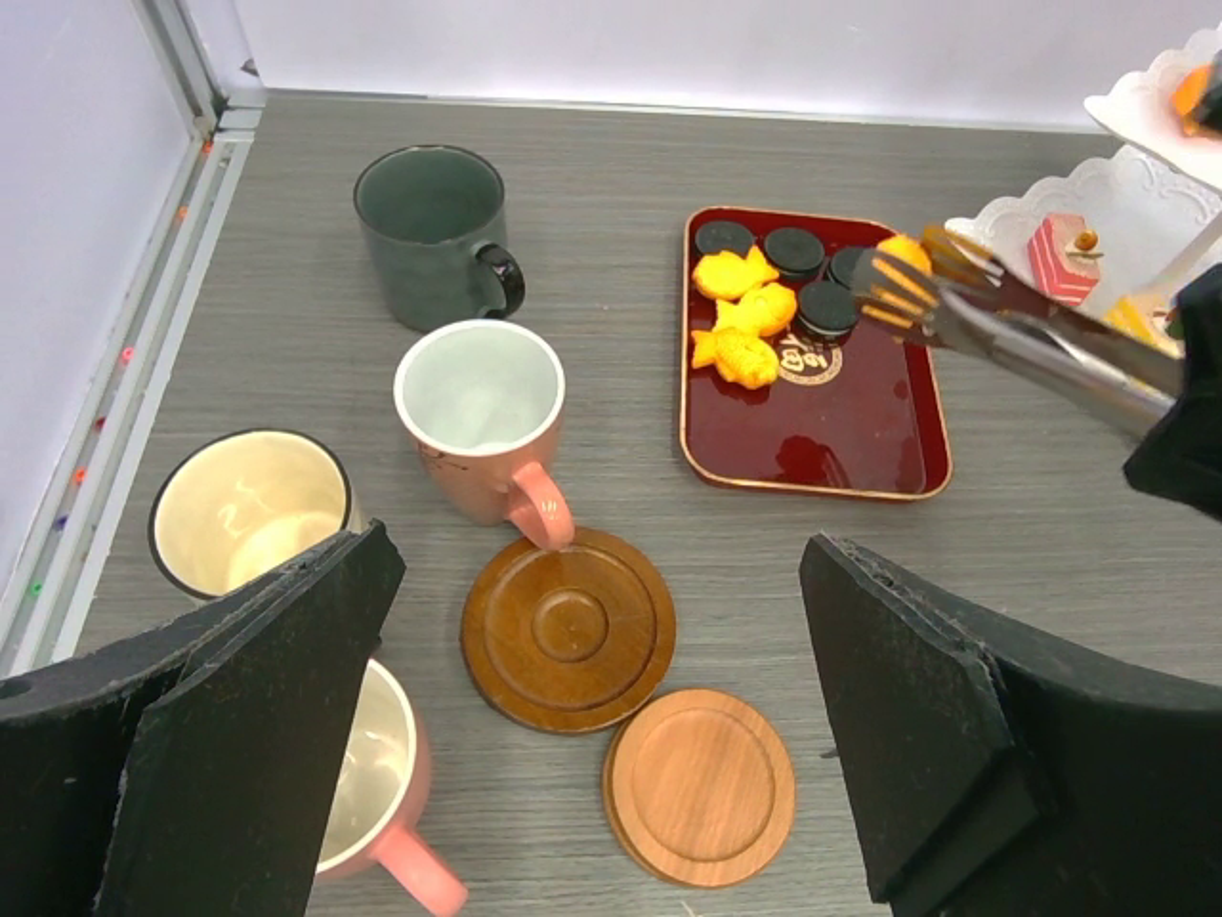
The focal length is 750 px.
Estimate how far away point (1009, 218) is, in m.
0.58
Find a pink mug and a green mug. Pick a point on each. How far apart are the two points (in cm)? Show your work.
Pink mug: at (482, 381), depth: about 40.6 cm
Green mug: at (430, 201), depth: about 49.1 cm
Offset across the image: about 13.7 cm
Depth offset = 49.1 - 40.6 = 8.5 cm
Straight-line distance = sqrt(offset across the image^2 + depth offset^2) = sqrt(13.7^2 + 8.5^2) = 16.1 cm
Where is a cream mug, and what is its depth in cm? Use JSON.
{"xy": [252, 497], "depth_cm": 37.8}
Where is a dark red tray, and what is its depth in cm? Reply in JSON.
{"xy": [850, 425], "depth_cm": 48.5}
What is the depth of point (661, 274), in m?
0.55
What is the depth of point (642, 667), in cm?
38.0
